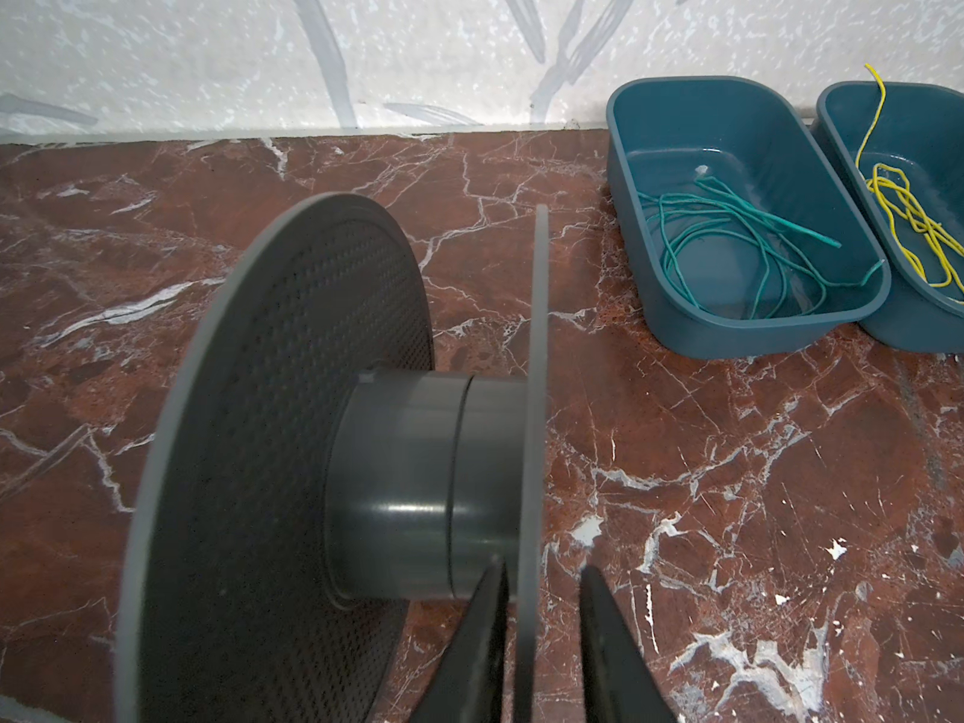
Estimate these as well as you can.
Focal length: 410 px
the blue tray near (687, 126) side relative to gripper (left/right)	right
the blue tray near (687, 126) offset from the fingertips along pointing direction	0.379 metres
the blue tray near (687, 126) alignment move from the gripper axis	0.144 metres to the right and 0.100 metres up
